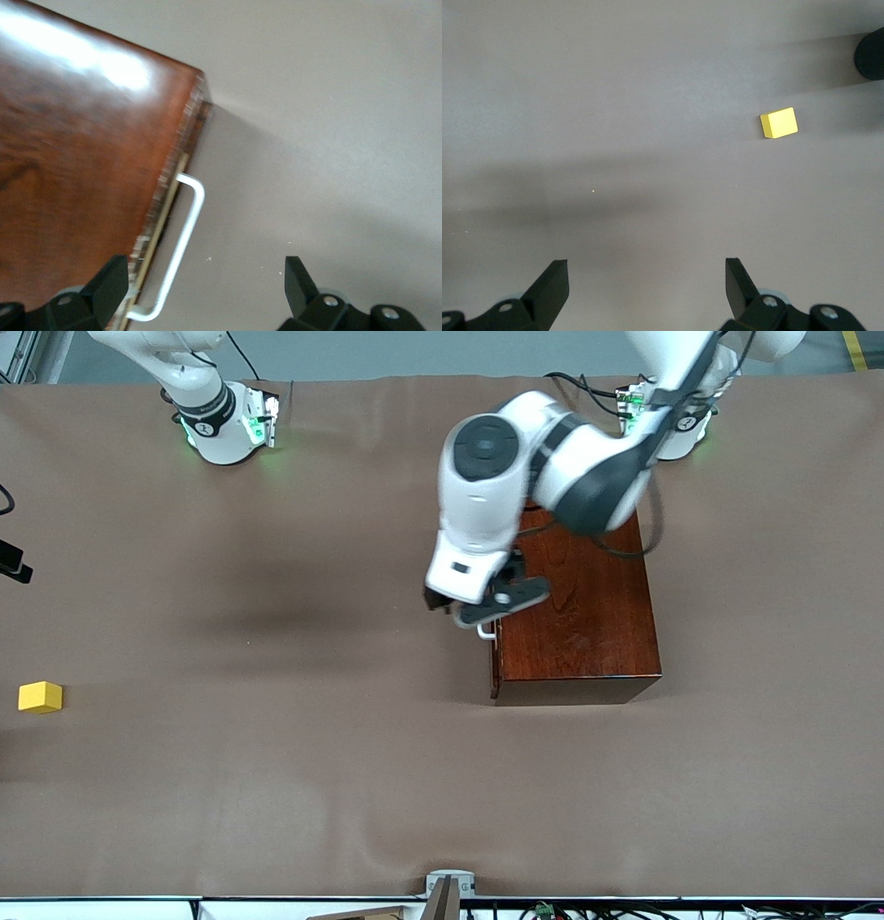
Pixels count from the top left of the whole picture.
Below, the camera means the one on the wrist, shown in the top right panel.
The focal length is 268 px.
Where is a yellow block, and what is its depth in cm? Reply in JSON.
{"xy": [777, 122], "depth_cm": 51.5}
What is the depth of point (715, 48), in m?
0.54
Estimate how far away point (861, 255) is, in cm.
59.8
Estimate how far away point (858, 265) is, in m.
0.60
